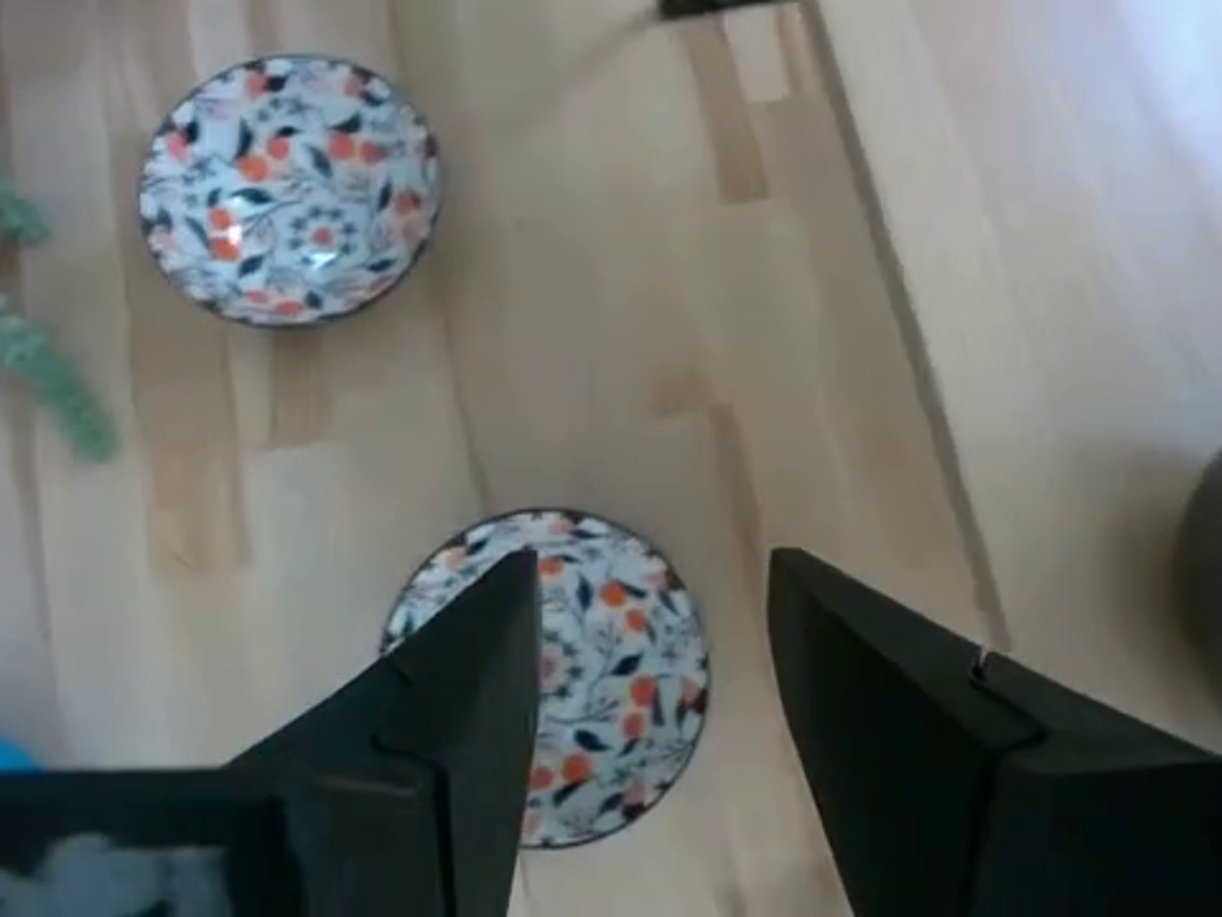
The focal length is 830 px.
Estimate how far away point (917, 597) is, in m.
0.370
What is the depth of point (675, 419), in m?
0.380
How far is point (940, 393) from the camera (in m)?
0.233
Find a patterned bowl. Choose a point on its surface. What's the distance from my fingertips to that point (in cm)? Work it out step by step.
Where the fingertips would meet: at (675, 599), depth ≈ 10.9 cm
Patterned bowl: at (288, 179), depth ≈ 37.1 cm
Forward = object depth - fingertip depth = 37.1 - 10.9 = 26.2 cm
Right of the fingertips ≈ -14.8 cm
Down from the fingertips ≈ -14.4 cm
Straight-line distance = √(forward² + right² + down²) = √(26.2² + (-14.8)² + (-14.4)²) = 33.4 cm
